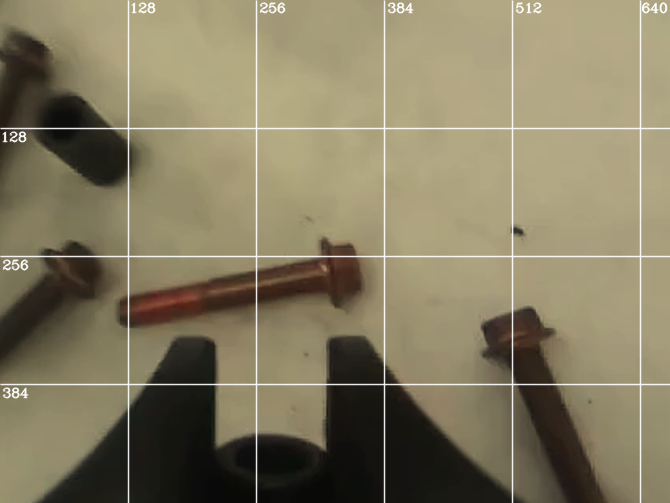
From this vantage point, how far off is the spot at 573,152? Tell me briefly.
Around 23.1 centimeters.
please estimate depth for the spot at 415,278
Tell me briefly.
Approximately 22.9 centimeters.
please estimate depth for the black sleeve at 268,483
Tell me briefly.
Roughly 10.6 centimeters from the viewpoint.
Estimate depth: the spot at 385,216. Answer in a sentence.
It's roughly 23.2 centimeters from the lens.
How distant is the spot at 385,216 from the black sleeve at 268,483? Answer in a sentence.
I'd say 13.5 centimeters.
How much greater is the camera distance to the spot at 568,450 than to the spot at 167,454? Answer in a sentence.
Depth difference is 12.9 centimeters.
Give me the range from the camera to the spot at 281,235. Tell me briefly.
Maybe 23.3 centimeters.
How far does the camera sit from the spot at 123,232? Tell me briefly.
Approximately 23.7 centimeters.
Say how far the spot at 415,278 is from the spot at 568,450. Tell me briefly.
Best guess: 5.9 centimeters.
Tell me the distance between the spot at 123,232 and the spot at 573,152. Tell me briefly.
Around 13.7 centimeters, point to point.
